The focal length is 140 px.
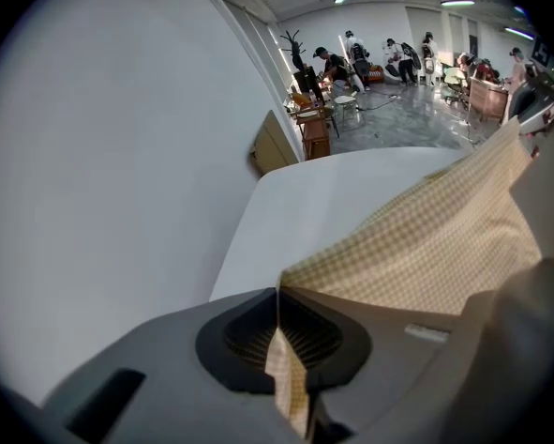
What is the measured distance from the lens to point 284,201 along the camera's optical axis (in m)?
0.285

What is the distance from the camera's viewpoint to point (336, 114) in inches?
89.35

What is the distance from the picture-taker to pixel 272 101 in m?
0.950

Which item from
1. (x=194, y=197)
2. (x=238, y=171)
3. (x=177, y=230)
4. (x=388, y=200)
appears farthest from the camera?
(x=238, y=171)

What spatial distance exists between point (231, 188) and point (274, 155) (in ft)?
1.384

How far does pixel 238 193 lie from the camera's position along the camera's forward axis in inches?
20.06

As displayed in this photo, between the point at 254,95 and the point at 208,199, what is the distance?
784mm

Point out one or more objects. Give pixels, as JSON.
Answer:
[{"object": "pants", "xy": [438, 245]}]

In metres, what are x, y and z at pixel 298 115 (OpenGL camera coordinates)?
(0.253, 1.215, -1.395)

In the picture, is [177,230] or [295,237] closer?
[295,237]

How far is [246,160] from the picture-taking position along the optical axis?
1.881ft

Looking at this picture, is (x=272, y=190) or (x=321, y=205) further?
(x=272, y=190)

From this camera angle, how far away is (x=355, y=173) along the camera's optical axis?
0.239 meters

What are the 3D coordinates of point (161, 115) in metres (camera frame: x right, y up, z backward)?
(-0.289, 0.267, -0.244)

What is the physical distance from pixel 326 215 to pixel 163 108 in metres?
0.469

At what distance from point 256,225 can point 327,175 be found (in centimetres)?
17.7

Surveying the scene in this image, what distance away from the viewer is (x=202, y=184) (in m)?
0.366

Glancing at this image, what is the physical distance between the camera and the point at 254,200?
0.334 metres
